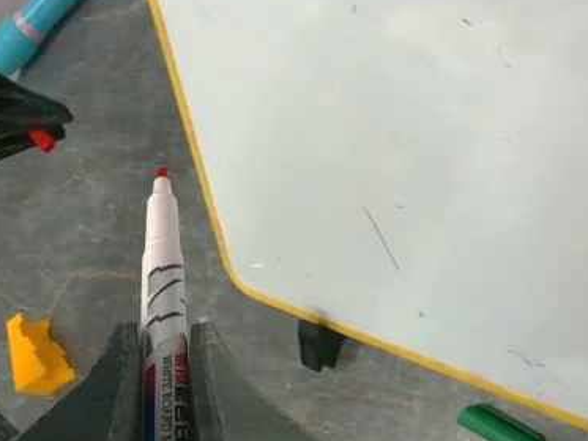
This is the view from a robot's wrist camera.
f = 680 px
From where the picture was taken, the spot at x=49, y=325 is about 552 millimetres away.
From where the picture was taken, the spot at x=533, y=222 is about 270 millimetres away.
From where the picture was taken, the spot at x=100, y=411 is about 87 millimetres away.
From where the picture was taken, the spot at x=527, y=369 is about 310 millimetres away.
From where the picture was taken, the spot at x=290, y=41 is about 296 millimetres away.
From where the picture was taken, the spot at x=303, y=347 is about 385 millimetres away.
